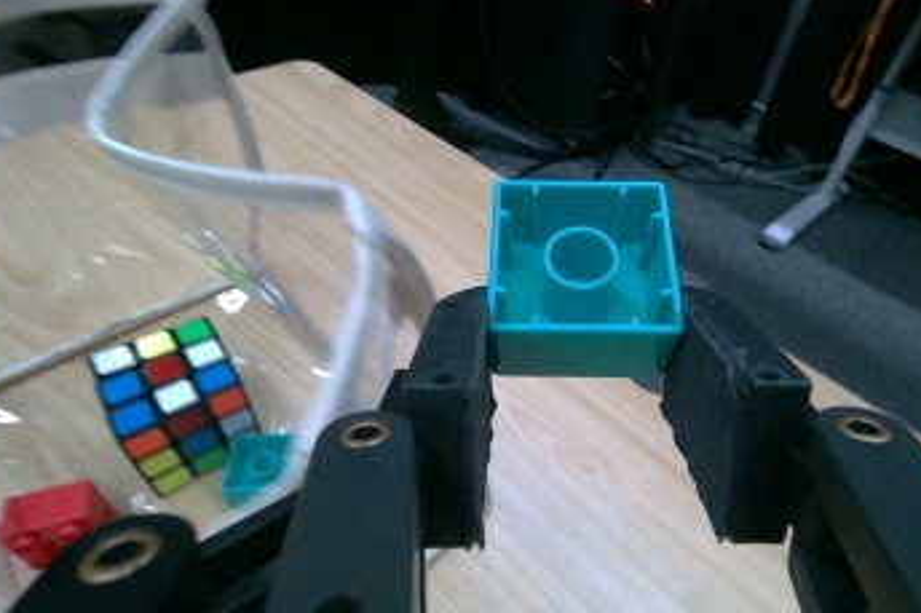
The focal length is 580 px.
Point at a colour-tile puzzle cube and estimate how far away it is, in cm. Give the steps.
Position in the image: (172, 392)
Edge pixels: (145, 338), (206, 472)
Size in pixels = sqrt((206 - 145)^2 + (472 - 338)^2) = 147 px
Actual size: about 7.5 cm
Depth = focal length * actual size / size in pixels = 580 * 7.5 / 147 = 29.6 cm
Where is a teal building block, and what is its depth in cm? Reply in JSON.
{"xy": [601, 335], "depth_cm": 8.8}
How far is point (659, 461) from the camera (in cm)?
34.8
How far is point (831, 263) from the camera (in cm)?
159.4
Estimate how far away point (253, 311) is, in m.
0.39
